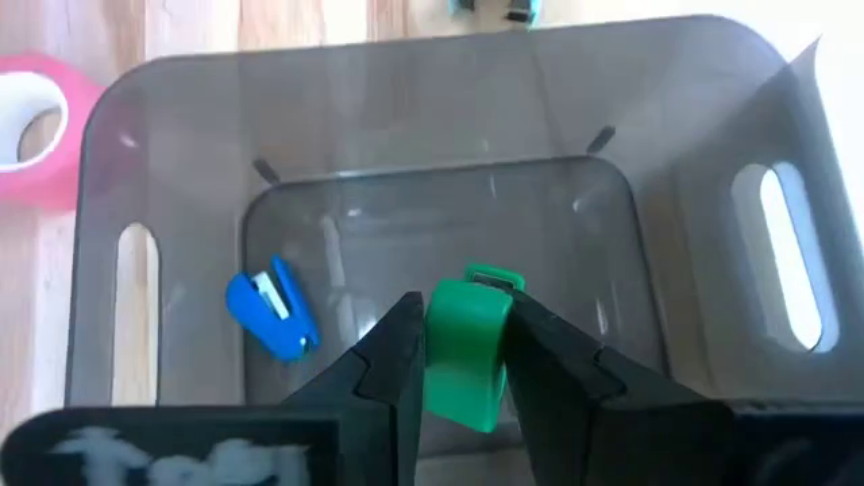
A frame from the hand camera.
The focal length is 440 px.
[INFO] the small blue stapler seen at (267, 309) - width (centimetres): 2.3
[INFO] the small blue stapler seen at (267, 309) real-world length (centimetres): 3.5
